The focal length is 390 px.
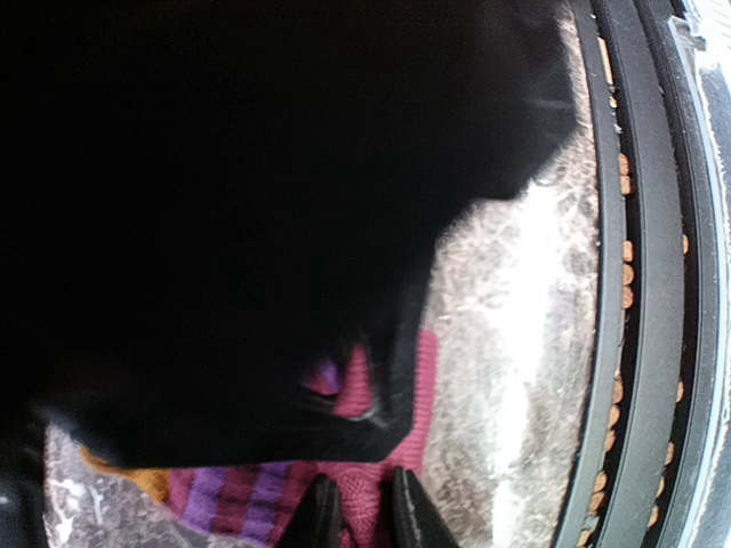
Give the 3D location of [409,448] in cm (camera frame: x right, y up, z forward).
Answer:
(1.5, -4.9, 10.3)

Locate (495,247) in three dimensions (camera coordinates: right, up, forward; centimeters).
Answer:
(4.6, 0.9, 12.5)

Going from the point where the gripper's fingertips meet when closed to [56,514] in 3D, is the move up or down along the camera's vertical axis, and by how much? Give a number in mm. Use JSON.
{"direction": "down", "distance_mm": 64}

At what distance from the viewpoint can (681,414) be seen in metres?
0.106

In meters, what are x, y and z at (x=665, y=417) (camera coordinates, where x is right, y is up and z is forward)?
(0.111, -0.051, 0.104)

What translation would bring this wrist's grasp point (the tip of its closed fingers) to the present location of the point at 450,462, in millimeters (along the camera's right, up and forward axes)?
(28, -8, 23)

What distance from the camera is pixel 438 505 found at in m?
0.111

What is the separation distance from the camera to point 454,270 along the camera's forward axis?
126mm

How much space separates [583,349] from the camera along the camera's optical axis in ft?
0.376

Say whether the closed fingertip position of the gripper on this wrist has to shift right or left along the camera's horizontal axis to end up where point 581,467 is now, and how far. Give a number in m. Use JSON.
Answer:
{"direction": "right", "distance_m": 0.074}

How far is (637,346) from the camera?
0.113 meters

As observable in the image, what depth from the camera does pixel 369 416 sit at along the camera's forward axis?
8.5 centimetres

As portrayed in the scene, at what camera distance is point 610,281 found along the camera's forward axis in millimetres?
117

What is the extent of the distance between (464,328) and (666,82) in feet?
0.503

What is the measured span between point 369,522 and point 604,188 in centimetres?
13.5

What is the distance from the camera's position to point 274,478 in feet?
0.356

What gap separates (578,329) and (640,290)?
31 millimetres

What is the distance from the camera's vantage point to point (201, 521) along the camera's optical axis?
0.334 feet

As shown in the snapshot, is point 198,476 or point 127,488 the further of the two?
point 127,488

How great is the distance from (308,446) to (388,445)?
0.027 meters

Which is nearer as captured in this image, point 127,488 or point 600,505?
point 600,505

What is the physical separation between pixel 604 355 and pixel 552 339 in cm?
2.1

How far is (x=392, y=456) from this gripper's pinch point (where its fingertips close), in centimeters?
1.1

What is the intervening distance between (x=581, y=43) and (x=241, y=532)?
23.5 centimetres

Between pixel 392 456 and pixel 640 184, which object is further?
pixel 640 184
